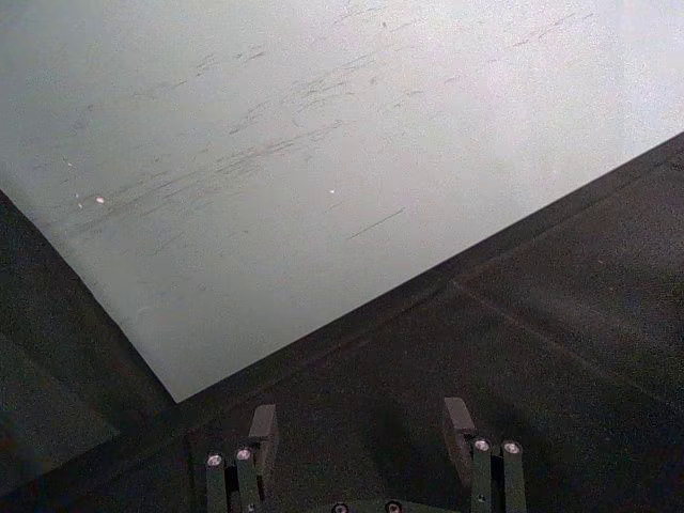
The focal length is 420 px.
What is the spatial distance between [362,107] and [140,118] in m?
0.338

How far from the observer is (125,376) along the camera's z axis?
633 millimetres

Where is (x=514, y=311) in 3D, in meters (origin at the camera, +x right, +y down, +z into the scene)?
(0.148, 0.053, 0.364)

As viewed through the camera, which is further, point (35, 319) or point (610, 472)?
point (35, 319)

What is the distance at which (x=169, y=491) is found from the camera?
326 millimetres

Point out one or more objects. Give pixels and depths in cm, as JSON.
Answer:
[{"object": "black cloth", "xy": [556, 353], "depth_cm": 31.9}]

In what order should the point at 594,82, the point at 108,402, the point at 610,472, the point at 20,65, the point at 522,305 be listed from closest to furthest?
the point at 610,472 → the point at 522,305 → the point at 20,65 → the point at 108,402 → the point at 594,82

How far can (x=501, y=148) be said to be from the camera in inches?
31.77

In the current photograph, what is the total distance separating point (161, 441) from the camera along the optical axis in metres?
0.377

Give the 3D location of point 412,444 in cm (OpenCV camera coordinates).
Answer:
(4.7, 13.3, 28.7)

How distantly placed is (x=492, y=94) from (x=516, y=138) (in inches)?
4.11

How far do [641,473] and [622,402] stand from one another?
4.7 centimetres

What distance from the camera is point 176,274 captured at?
0.677 m

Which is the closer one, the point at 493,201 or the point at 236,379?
the point at 236,379

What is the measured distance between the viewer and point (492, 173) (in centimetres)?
81.8

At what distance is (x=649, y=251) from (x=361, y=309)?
0.887 ft

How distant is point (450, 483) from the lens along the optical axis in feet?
0.861

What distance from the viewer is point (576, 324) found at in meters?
0.335
